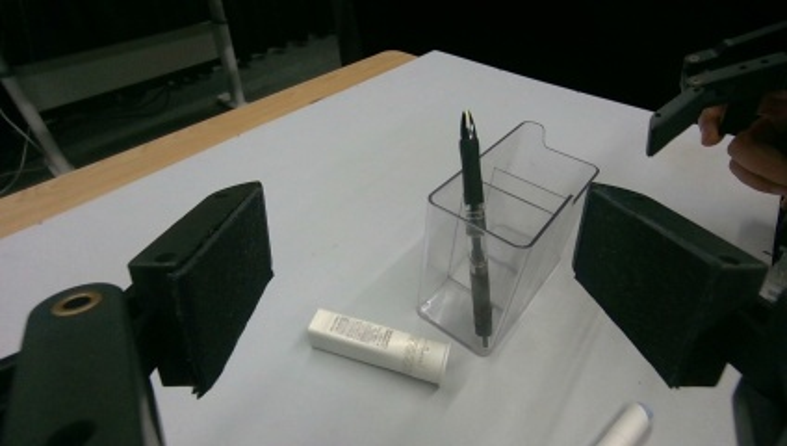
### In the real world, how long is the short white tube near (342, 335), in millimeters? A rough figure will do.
85

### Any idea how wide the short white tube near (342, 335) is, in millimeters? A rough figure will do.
23

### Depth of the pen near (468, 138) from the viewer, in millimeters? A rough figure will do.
230

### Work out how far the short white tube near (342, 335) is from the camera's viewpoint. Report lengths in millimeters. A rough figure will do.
247

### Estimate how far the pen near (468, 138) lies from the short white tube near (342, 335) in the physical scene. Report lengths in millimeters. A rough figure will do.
140

